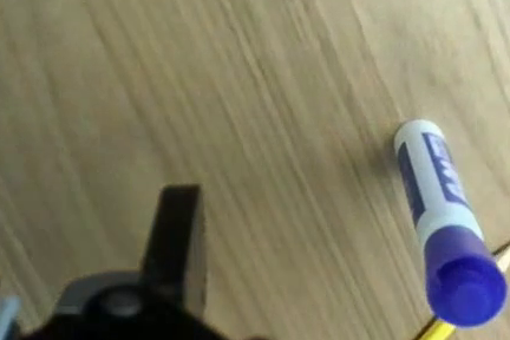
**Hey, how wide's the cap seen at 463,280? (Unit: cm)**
1.8 cm

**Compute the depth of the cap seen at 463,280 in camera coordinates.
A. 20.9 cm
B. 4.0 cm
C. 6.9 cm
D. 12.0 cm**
A. 20.9 cm

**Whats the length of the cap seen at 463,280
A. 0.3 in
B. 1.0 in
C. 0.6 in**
B. 1.0 in

